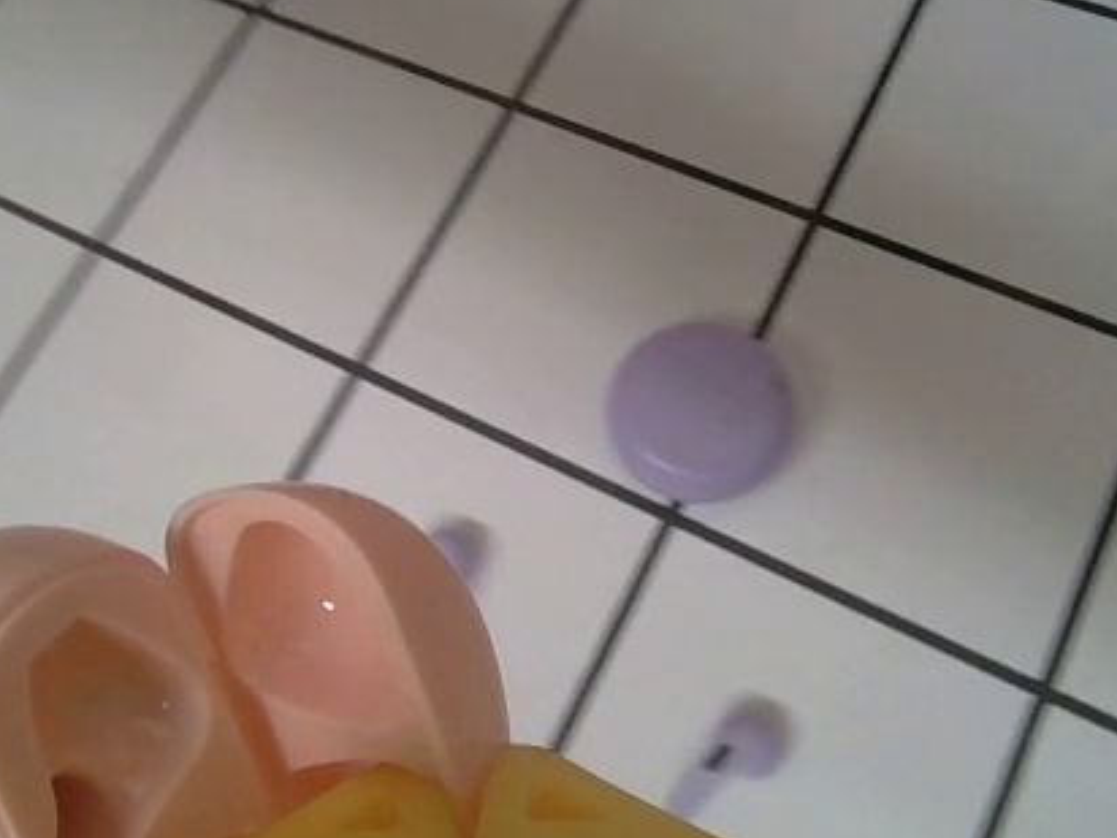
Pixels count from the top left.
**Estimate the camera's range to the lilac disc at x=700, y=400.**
The camera is 27.9 centimetres from the lilac disc at x=700, y=400.

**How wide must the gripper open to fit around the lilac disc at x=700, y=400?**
Somewhere near 4.7 centimetres.

